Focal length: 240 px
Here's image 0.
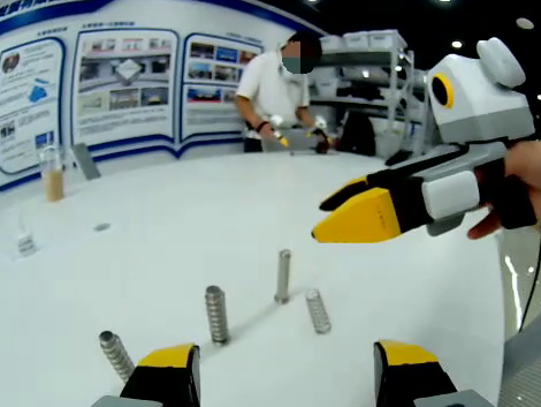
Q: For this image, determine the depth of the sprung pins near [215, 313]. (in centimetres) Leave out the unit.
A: 17.0
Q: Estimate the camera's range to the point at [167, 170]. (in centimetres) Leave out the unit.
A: 90.7
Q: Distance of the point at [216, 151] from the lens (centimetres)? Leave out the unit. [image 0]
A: 252.2
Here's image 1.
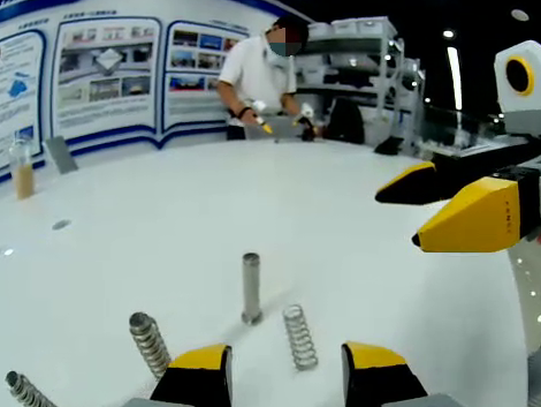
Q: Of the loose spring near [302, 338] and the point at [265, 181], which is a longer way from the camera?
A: point at [265, 181]
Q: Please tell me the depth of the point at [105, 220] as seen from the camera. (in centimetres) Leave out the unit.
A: 32.8
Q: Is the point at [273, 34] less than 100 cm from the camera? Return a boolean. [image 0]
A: False
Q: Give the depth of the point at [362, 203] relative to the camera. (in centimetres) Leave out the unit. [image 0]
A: 12.8
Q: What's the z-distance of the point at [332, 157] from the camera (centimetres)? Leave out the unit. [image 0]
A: 142.4
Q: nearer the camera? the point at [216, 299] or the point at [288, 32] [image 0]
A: point at [216, 299]
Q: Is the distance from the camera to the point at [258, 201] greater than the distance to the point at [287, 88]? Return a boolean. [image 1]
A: False
